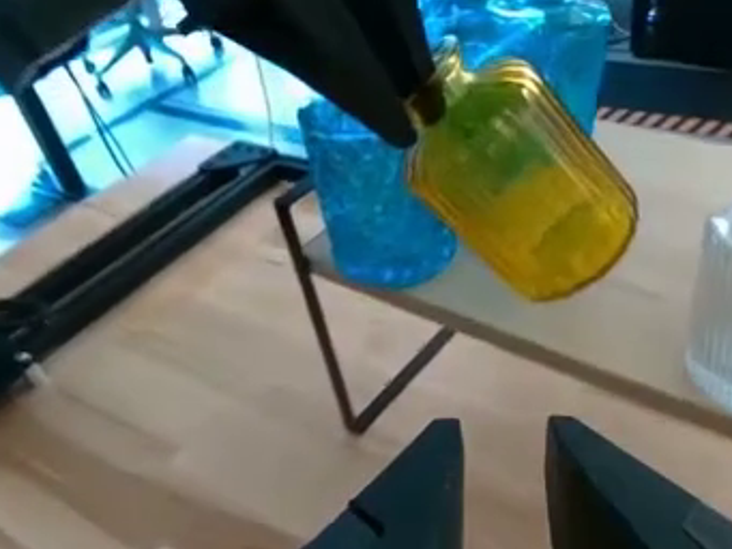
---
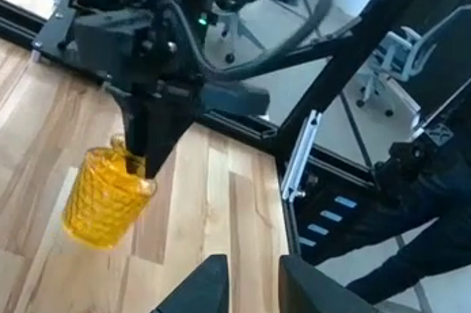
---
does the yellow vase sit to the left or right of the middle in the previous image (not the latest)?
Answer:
Right
